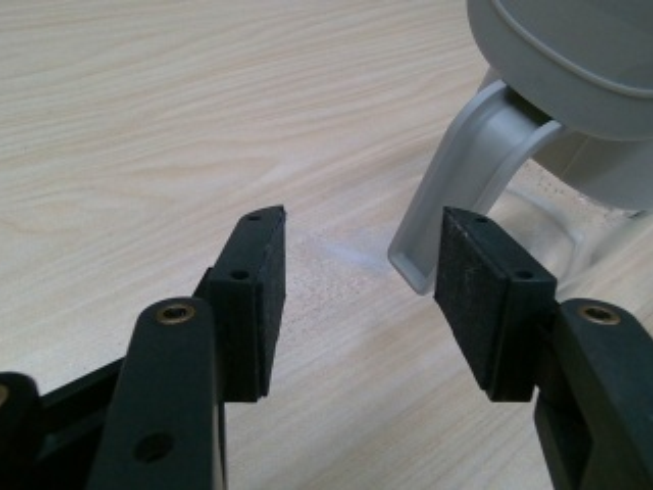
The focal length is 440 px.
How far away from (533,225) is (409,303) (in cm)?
8.7

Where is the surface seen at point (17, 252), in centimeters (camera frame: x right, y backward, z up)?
(-11.9, -17.2, -0.3)

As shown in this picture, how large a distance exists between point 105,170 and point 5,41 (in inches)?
4.94

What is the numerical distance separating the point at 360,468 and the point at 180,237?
11.4 centimetres

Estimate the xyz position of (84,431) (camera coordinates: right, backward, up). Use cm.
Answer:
(-3.6, -6.5, -2.7)

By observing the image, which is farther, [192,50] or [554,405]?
[192,50]

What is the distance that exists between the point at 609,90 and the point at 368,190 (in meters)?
0.13

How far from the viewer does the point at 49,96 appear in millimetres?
230

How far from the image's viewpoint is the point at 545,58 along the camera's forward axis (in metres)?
0.10

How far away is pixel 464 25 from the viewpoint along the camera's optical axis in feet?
1.18

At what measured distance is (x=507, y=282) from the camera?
7.9 cm

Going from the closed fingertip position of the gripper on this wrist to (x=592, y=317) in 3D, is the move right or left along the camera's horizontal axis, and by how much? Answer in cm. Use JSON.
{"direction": "right", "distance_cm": 3.3}

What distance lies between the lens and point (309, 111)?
0.26 m

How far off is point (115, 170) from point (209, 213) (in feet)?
0.17

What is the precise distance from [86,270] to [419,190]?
129mm

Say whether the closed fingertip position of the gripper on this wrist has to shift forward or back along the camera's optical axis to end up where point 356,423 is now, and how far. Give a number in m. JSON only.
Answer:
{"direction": "forward", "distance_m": 0.039}

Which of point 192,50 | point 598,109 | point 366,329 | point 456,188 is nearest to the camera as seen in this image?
point 598,109

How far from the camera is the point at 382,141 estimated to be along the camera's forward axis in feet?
0.81

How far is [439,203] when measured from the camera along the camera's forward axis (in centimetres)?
13.7

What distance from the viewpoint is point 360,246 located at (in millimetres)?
199

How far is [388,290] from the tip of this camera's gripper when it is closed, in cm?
7.8

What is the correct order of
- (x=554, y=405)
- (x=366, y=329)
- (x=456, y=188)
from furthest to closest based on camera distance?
1. (x=366, y=329)
2. (x=456, y=188)
3. (x=554, y=405)

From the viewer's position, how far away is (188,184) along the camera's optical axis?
20.7 centimetres

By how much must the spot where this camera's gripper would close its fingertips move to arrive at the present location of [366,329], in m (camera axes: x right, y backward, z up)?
(0.004, -0.062, -0.031)

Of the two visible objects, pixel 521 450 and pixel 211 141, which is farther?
pixel 211 141

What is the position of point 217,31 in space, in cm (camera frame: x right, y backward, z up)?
(-7.2, -29.5, 14.2)

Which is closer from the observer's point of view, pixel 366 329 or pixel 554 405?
pixel 554 405
